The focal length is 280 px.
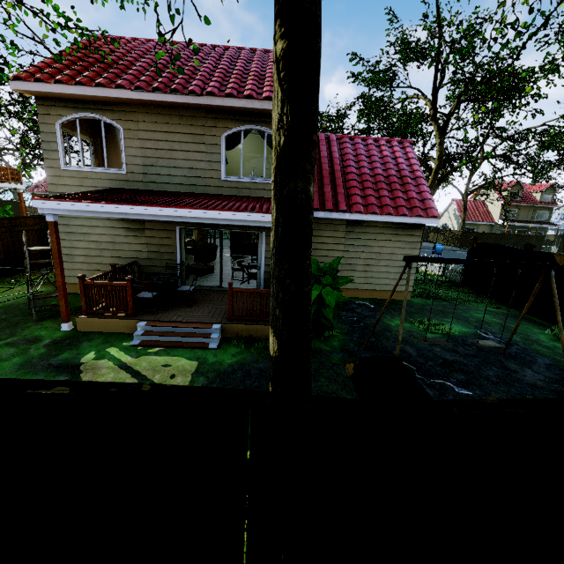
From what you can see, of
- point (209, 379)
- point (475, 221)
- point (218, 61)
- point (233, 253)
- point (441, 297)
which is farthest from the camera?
point (475, 221)

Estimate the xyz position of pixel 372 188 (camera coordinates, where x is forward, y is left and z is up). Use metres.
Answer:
(10.77, -3.45, 3.59)

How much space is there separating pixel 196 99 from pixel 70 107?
13.0 feet

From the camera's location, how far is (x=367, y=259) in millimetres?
11062

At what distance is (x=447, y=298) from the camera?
11914 mm

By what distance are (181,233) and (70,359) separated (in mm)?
5047

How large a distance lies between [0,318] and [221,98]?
8543 mm

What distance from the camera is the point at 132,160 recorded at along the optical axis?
8898 mm

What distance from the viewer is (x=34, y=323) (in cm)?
734

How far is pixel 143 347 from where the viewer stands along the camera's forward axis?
6473mm

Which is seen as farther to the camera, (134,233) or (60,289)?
(134,233)

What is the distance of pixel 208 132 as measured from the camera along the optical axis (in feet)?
28.8

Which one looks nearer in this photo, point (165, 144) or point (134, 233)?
point (165, 144)

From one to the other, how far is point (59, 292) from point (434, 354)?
932 centimetres

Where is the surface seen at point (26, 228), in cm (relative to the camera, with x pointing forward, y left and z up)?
(1178, 1066, 223)

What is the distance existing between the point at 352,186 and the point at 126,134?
7824mm

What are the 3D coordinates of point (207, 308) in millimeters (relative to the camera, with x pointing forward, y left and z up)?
(8086, 2135, -771)

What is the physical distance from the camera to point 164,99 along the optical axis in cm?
809

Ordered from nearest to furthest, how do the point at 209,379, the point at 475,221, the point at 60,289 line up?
1. the point at 209,379
2. the point at 60,289
3. the point at 475,221

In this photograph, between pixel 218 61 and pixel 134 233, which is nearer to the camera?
pixel 134 233

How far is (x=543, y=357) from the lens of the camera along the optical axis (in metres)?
7.04

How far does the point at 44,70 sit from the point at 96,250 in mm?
5440

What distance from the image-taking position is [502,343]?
25.5ft
